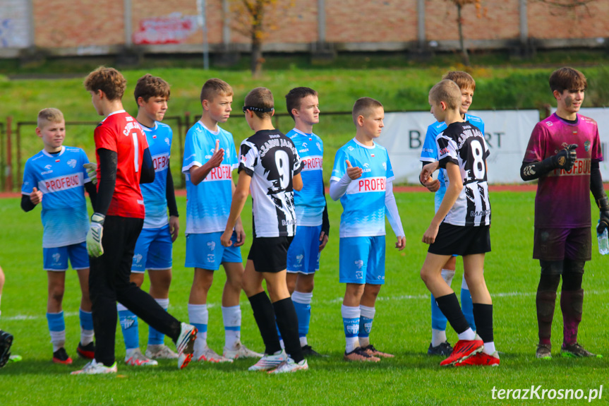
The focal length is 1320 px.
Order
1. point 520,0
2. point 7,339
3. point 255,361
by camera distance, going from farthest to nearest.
point 520,0 > point 255,361 > point 7,339

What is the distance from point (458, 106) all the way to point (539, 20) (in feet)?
226

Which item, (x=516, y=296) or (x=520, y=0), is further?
(x=520, y=0)

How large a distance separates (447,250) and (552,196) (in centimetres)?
110

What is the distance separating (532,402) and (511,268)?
9.93 meters

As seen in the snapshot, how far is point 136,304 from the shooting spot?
10398 mm

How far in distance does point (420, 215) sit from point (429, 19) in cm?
5171

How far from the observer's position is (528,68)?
7200 centimetres

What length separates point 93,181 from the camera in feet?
36.1

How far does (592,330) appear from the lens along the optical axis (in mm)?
11898

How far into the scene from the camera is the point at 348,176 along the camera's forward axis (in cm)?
1068

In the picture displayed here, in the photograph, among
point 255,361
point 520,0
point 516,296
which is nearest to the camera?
point 255,361

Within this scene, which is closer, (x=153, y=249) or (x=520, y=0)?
(x=153, y=249)

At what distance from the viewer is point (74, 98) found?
62844 mm

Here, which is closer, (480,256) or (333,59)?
(480,256)

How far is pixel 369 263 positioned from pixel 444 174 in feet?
3.40

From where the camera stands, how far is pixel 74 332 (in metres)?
14.1

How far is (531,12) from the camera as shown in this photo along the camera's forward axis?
3051 inches

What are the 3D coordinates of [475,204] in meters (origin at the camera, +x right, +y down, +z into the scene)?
(1.33, 0.01, 10.23)

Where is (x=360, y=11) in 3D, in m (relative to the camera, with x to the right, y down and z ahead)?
(3.41, -11.54, 79.50)

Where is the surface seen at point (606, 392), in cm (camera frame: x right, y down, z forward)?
(192, 121, 837)

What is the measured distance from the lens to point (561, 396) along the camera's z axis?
8.37m

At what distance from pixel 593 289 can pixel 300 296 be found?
176 inches
